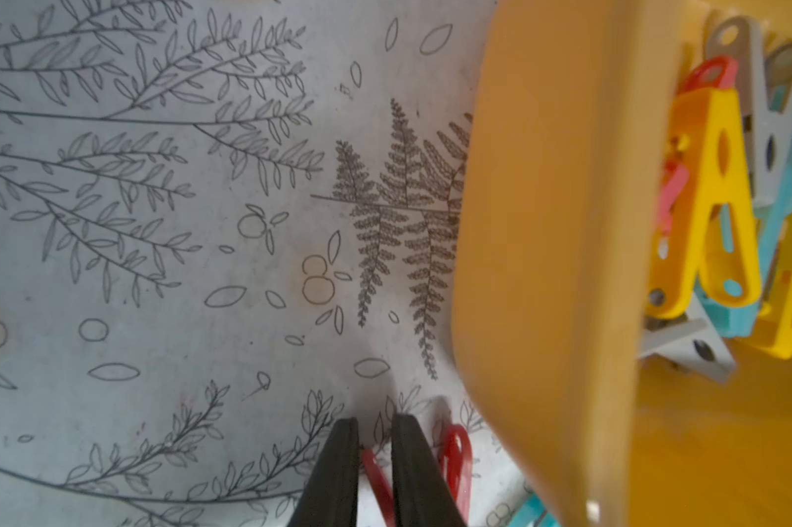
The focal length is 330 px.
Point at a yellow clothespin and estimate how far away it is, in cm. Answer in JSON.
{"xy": [705, 133], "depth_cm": 8.1}
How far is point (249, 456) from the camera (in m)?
0.090
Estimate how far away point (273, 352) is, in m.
0.090
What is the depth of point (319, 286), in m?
0.092
